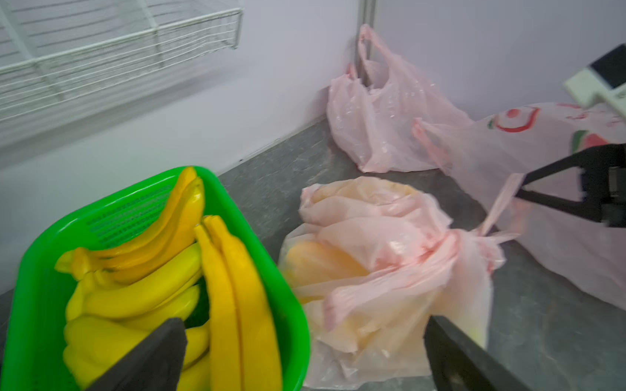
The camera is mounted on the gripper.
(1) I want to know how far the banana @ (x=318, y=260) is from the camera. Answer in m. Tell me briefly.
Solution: The estimated depth of the banana @ (x=318, y=260) from the camera is 0.297 m.
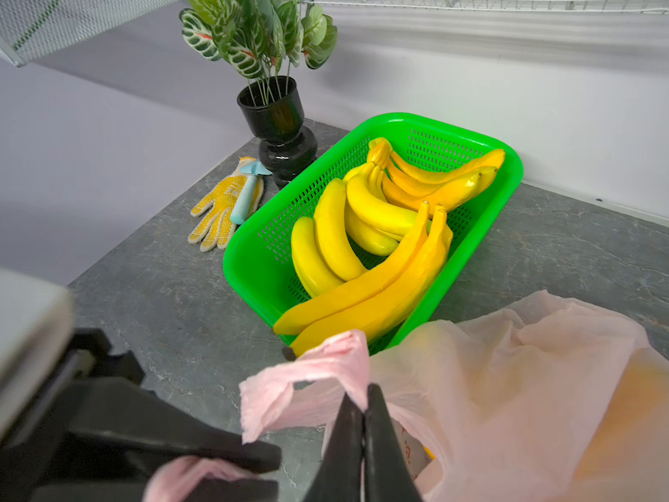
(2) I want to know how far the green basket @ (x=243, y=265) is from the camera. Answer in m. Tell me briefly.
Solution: The estimated depth of the green basket @ (x=243, y=265) from the camera is 0.366 m.
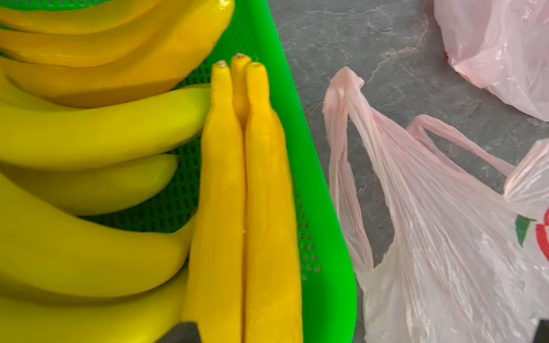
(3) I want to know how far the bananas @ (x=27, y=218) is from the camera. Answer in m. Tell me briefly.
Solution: The estimated depth of the bananas @ (x=27, y=218) from the camera is 0.216 m.
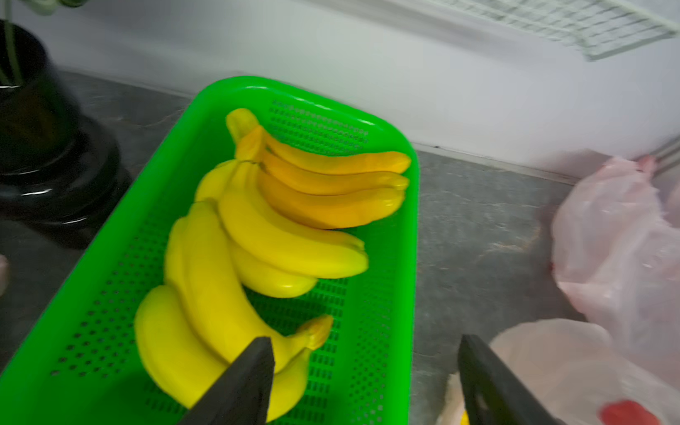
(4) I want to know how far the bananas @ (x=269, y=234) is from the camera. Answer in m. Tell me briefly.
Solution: The estimated depth of the bananas @ (x=269, y=234) from the camera is 0.271 m.
